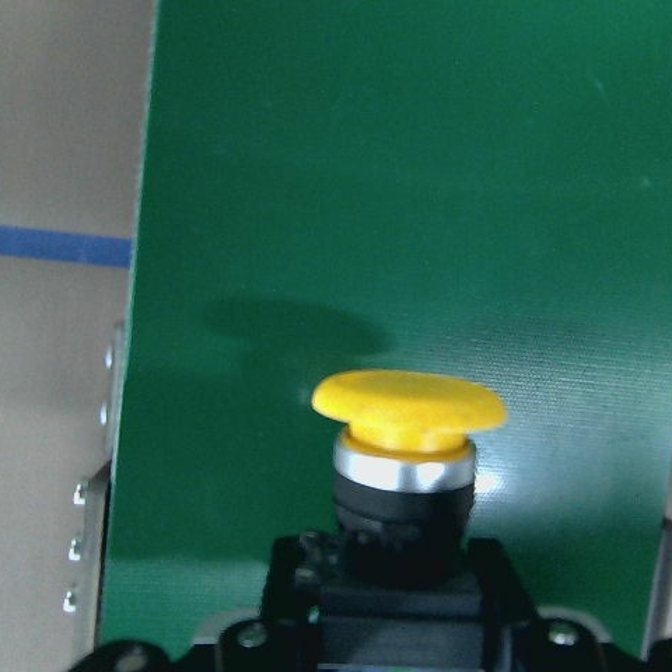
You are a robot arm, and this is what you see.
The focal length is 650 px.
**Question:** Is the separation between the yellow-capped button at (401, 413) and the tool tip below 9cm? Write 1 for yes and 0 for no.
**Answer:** 1

